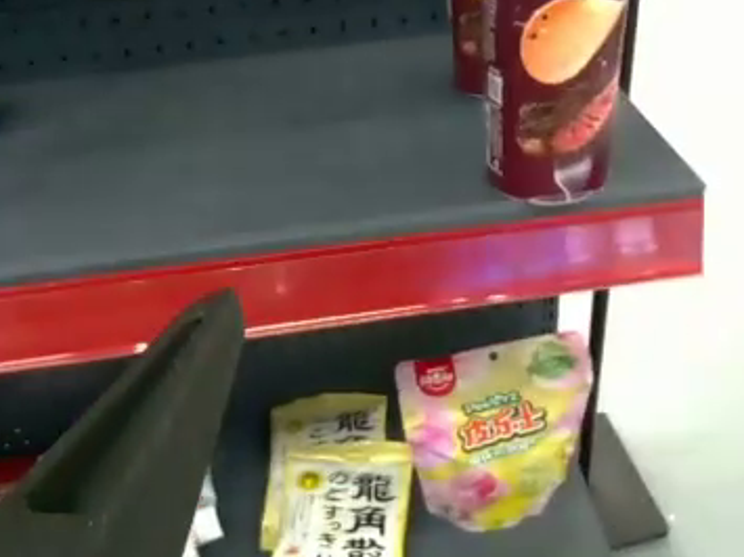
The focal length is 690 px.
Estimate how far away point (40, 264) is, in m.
0.331
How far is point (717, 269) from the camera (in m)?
1.770
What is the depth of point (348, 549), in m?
0.656
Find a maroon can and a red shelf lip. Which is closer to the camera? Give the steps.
Maroon can: pixel (558, 1), depth ≈ 28.7 cm
Red shelf lip: pixel (40, 325), depth ≈ 32.7 cm
Compare the depths: 28.7 < 32.7
Answer: maroon can
